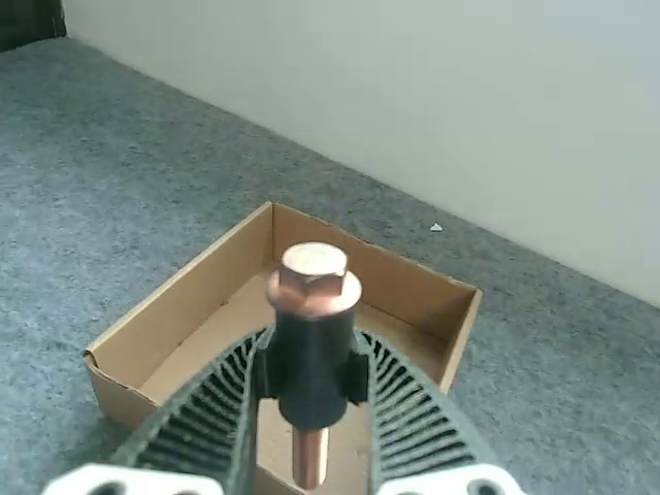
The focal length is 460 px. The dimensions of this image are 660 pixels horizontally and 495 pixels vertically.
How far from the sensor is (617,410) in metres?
0.290

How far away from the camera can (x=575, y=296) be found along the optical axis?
1.206 feet

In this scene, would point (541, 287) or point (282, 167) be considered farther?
point (282, 167)

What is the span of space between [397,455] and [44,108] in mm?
537

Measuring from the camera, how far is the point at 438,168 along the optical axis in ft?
1.353

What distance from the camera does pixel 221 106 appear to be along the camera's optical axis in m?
0.526

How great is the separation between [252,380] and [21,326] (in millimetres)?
243

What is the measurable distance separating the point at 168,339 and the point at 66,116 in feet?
1.087

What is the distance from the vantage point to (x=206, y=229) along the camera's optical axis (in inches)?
14.51

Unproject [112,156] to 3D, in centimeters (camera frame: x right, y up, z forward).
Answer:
(-21.0, 8.4, 42.8)

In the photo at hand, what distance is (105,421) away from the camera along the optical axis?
23.9 centimetres

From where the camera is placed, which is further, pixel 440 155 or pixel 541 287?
pixel 440 155

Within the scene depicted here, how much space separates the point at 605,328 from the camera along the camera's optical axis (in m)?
0.344

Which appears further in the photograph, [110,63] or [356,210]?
[110,63]

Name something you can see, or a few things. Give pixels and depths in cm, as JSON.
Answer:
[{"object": "bolt", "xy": [314, 281], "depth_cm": 10.2}, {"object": "sleeve", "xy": [310, 384], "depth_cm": 11.1}]

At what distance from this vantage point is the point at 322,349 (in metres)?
0.107

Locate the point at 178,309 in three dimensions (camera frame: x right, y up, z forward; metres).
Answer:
(-0.091, -0.035, 0.261)

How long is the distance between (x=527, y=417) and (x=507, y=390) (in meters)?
0.019
